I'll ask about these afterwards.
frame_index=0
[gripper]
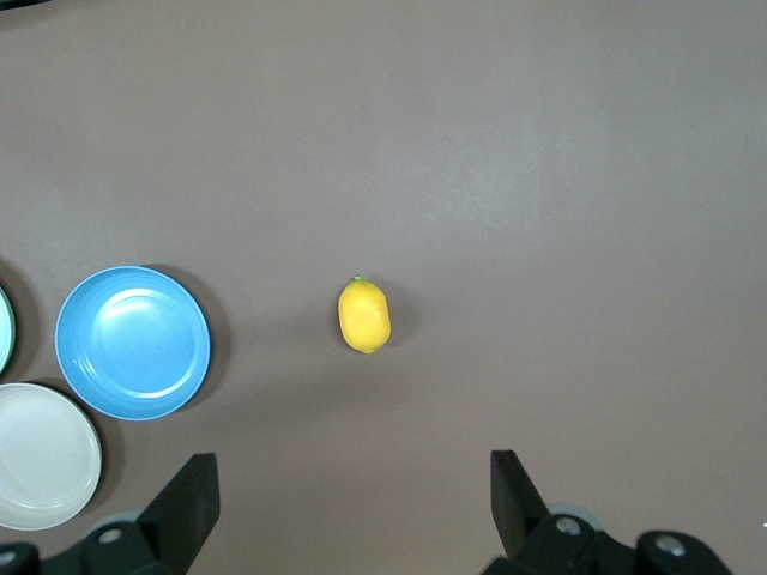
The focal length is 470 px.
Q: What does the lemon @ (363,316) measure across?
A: 60mm
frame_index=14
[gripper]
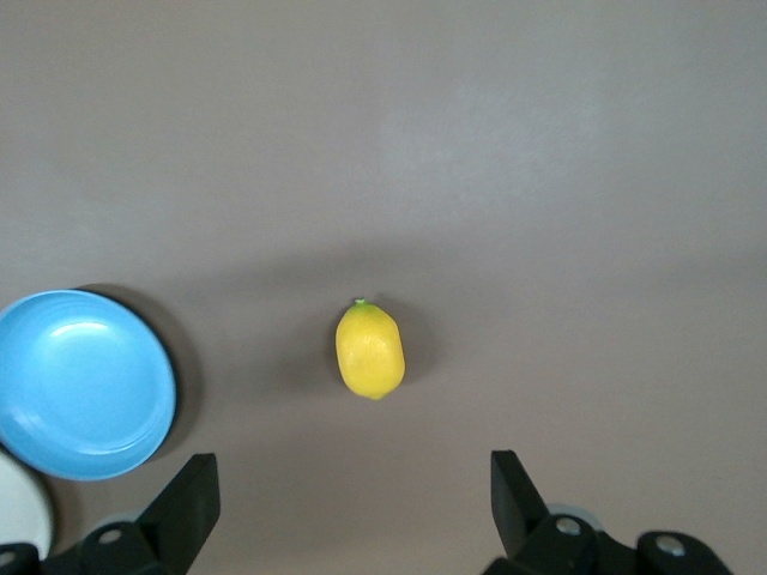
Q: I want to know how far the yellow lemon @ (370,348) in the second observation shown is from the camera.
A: 392mm
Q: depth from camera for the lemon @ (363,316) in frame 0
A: 524mm
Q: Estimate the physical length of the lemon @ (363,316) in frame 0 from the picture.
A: 92mm
